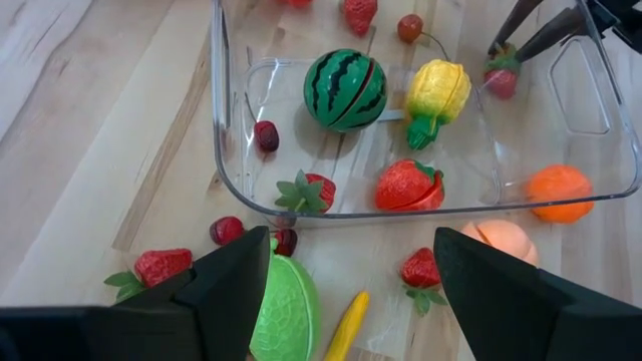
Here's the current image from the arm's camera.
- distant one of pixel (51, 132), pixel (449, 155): Pixel (449, 155)
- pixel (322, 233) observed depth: 251 millimeters
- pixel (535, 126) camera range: 329 millimeters
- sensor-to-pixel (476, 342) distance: 83 millimeters
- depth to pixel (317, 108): 235 millimeters
